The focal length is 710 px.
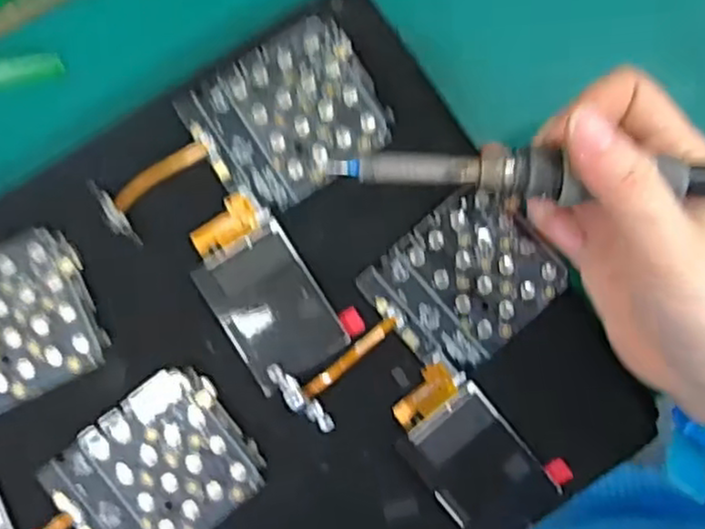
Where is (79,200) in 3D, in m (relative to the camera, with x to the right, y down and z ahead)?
(-0.116, -0.029, 0.313)

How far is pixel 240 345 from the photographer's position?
31.2cm

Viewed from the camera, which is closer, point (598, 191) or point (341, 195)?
point (598, 191)

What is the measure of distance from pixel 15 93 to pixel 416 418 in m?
0.24

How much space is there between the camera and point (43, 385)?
1.037 feet

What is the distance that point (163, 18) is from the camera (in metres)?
0.34

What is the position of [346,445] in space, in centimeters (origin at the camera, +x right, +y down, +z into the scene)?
(-0.1, 7.7, 31.6)

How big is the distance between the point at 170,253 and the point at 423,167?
12.5cm

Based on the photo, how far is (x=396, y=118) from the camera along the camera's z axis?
12.04 inches

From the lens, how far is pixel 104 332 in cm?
31.5

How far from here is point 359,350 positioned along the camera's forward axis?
1.022ft

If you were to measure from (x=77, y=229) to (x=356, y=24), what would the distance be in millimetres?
150

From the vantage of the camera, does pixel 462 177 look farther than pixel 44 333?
No

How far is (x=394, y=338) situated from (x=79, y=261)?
5.46 inches

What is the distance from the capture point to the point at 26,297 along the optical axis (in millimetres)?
316

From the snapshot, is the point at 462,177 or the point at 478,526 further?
the point at 478,526

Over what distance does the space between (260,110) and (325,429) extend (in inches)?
5.53

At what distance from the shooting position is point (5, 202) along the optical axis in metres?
0.32

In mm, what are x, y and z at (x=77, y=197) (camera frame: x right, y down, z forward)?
(-116, -30, 313)

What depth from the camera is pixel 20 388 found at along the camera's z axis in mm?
316

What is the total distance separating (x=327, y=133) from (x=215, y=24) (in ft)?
0.30
